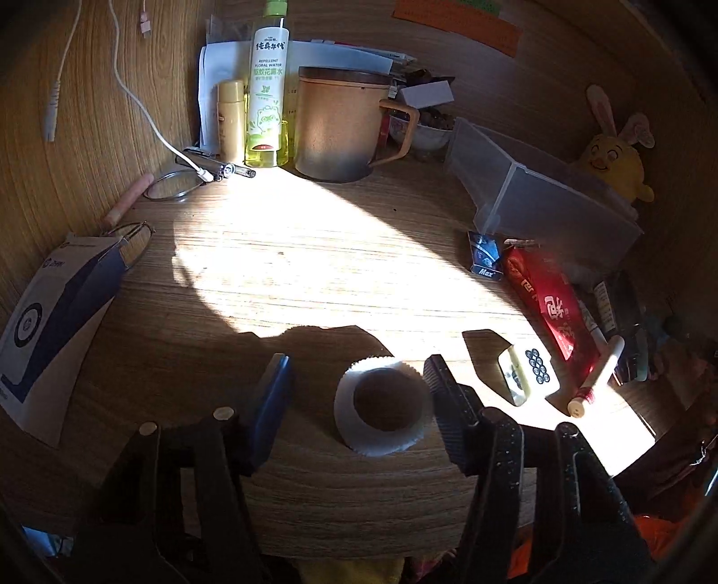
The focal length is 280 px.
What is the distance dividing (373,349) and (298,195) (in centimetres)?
16.4

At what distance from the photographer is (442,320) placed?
161mm

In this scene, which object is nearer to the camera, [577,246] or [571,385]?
[571,385]

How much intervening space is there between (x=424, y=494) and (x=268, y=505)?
6.6 cm

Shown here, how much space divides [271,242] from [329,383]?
0.111 metres

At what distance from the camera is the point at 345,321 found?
0.497 ft

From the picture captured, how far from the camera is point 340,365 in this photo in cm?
13.3

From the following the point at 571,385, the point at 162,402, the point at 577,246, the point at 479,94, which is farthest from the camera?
the point at 479,94

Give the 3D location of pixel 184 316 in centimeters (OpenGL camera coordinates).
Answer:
(-10.0, -1.5, -13.6)

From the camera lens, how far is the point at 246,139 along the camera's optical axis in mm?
247

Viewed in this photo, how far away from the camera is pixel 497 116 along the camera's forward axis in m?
0.366

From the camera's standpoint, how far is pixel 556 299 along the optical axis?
172mm

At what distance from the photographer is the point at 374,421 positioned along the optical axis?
0.363 feet

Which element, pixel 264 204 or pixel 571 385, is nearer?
pixel 571 385

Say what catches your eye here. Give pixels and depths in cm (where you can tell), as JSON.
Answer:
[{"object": "wooden desk", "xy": [314, 270], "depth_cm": 17.5}, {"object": "repellent bottle", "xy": [267, 95], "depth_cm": 21.0}, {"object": "mug", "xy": [341, 126], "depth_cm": 21.2}, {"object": "red packet", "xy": [548, 301], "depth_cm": 17.0}, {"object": "clear bin", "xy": [539, 198]}, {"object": "white tape roll", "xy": [382, 431]}]

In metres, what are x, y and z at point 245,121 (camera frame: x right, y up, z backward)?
(-0.120, 0.179, -0.233)

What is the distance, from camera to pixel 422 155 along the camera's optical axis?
0.343 meters

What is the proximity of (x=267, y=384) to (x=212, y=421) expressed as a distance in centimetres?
2.5
